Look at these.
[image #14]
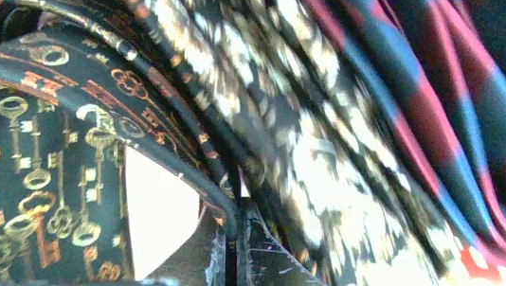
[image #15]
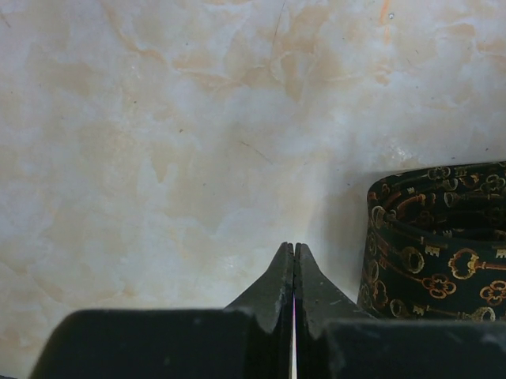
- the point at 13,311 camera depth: 20.0cm.
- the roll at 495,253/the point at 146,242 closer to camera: The roll at 495,253.
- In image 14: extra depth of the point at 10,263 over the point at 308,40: 2.7cm.
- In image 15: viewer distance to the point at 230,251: 18.7cm.
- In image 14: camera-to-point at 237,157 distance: 12.3cm.
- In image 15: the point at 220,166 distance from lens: 17.5cm.
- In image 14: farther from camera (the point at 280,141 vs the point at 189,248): The point at 280,141.
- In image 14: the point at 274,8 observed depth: 11.7cm.
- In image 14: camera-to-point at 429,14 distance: 11.8cm.
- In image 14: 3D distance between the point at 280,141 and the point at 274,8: 3.8cm.
